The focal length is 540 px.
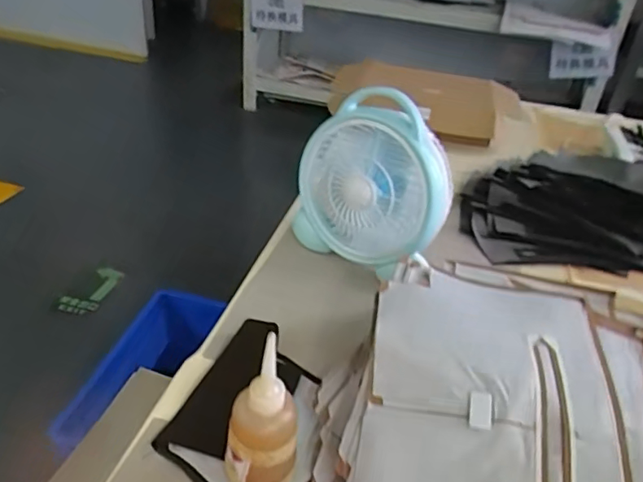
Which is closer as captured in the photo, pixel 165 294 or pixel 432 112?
pixel 432 112

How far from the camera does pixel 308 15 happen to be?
8.690 feet

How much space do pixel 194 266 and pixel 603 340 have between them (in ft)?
6.19

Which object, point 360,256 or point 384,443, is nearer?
point 384,443

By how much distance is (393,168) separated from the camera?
0.72 metres

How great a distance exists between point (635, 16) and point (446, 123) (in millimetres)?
1736

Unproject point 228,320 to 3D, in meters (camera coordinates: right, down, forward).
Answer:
(-0.115, 0.098, 0.667)

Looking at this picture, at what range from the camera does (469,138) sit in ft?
3.68

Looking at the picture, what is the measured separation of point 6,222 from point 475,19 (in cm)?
218.5

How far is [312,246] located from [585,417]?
0.43 meters

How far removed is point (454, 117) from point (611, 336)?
2.150 ft

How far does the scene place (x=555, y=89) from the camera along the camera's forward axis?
264.0 centimetres

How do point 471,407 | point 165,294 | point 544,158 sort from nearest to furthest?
point 471,407, point 544,158, point 165,294

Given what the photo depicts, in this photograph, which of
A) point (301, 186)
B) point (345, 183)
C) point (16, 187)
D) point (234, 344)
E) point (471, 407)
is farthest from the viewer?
point (16, 187)

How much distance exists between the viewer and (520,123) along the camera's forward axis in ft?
3.73

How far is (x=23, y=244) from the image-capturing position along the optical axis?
207.4 centimetres

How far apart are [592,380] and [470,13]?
230.3 centimetres

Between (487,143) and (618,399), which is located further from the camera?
(487,143)

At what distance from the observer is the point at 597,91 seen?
2.38 meters

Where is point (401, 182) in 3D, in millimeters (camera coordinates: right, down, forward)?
(107, -78, 717)

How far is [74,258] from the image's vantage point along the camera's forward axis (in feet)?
7.01

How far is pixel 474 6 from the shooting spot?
2.57 m

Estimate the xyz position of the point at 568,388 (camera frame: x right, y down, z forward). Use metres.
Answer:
(0.235, 0.140, 0.509)
